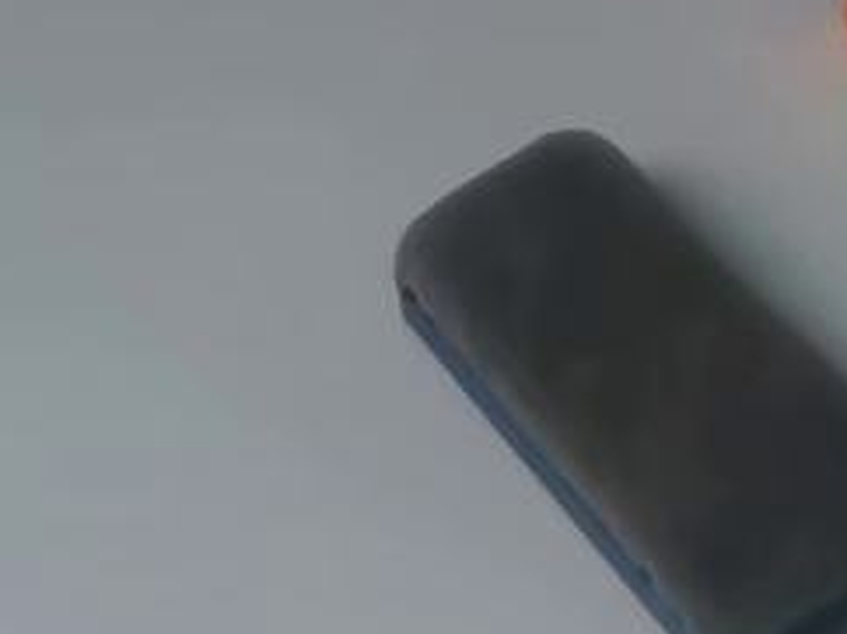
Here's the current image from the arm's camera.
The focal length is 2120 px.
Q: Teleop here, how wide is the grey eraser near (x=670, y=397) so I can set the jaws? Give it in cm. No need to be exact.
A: About 6 centimetres
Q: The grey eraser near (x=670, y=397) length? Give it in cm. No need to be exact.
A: About 11 centimetres
